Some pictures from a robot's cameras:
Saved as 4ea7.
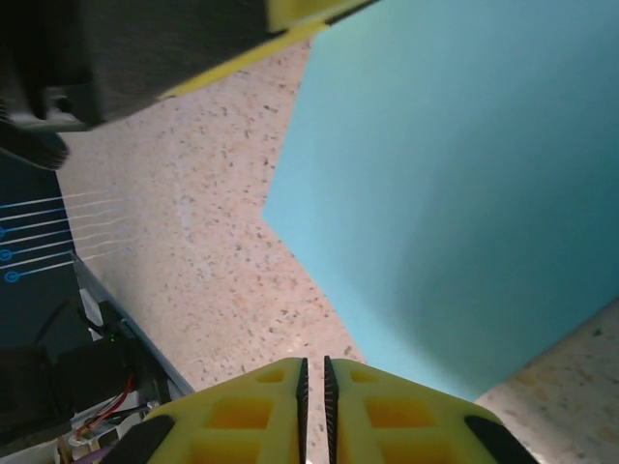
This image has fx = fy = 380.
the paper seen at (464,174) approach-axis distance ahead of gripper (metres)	0.013
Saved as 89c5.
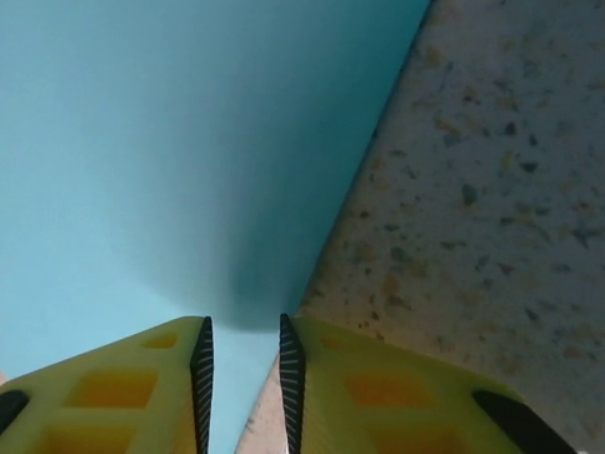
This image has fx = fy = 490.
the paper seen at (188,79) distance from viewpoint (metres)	0.090
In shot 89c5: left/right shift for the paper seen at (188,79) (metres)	0.011 to the left
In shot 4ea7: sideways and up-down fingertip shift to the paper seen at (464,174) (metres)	0.033 to the right and 0.047 up
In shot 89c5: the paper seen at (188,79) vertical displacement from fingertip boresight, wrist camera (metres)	0.045 up
